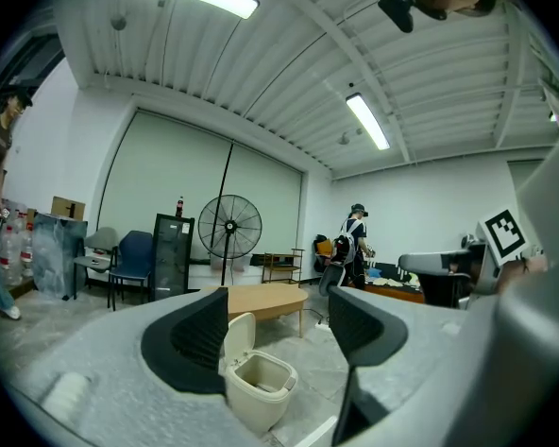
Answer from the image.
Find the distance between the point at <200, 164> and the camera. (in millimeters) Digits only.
1951

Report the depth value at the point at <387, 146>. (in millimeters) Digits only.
1675

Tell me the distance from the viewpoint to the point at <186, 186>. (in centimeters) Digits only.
184.1

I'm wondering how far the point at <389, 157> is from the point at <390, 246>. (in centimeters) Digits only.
188.4

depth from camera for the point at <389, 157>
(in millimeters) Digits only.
2410

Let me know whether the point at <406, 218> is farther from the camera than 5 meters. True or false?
False

